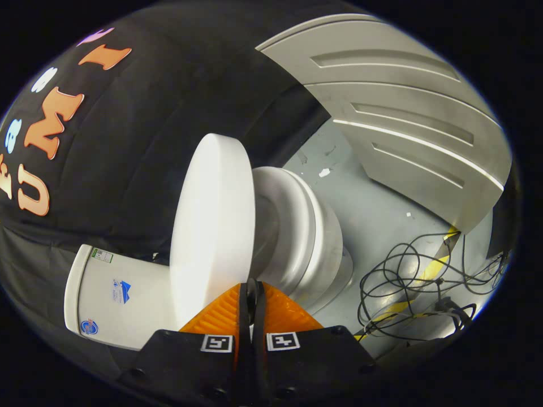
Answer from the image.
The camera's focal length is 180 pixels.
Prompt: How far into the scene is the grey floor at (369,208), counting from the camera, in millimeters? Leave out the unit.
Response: 595

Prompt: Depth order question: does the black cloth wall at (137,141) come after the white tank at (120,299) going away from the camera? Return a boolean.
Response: True

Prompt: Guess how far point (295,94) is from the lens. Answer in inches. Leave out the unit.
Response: 39.6

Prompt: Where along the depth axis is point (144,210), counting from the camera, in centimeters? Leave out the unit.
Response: 94.2

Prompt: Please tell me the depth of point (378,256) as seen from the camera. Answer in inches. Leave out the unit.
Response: 19.0

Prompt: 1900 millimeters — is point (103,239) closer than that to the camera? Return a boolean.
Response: True

